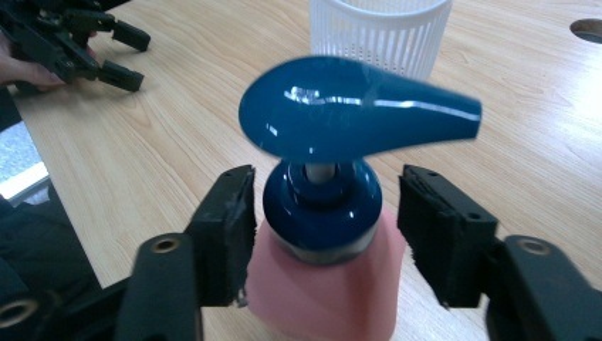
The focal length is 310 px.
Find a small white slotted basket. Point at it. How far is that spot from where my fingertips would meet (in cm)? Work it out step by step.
Where the fingertips would meet: pixel (324, 188), depth: about 11.2 cm
Small white slotted basket: pixel (384, 31), depth: about 22.6 cm
Forward = object depth - fingertip depth = 22.6 - 11.2 = 11.4 cm
Right of the fingertips: about 5.3 cm
Down from the fingertips: about -10.8 cm
Straight-line distance = sqrt(forward^2 + right^2 + down^2) = sqrt(11.4^2 + 5.3^2 + (-10.8)^2) = 16.6 cm
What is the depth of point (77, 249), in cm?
29.0
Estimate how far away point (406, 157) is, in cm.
25.7
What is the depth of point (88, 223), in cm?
25.0
